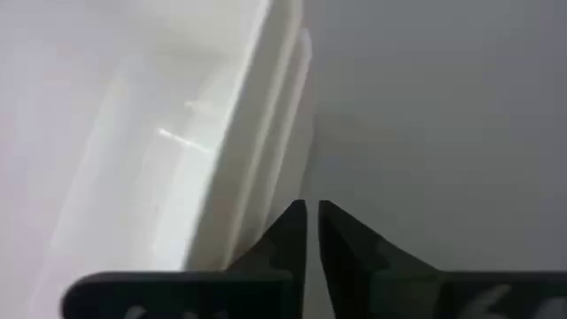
Prompt: Say the depth of point x=403, y=90. Answer in metres.
Response: Roughly 0.188 m

Prompt: Say the depth of point x=446, y=265. Answer in metres.
Response: Roughly 0.161 m

Prompt: Say the depth of point x=493, y=235. Answer in metres.
Response: Roughly 0.159 m

Prompt: Say the depth of point x=356, y=96. Answer in metres.
Response: Roughly 0.194 m

Prompt: Say the depth of point x=446, y=204. Answer in metres.
Response: Roughly 0.168 m

Prompt: Say the depth of point x=403, y=260. Answer in metres.
Response: Roughly 0.062 m

Prompt: Find the depth of point x=448, y=230. Answer in metres.
Response: Roughly 0.164 m

Prompt: what is distance between point x=446, y=204 and point x=403, y=90
Answer in metres.
Response: Roughly 0.076 m

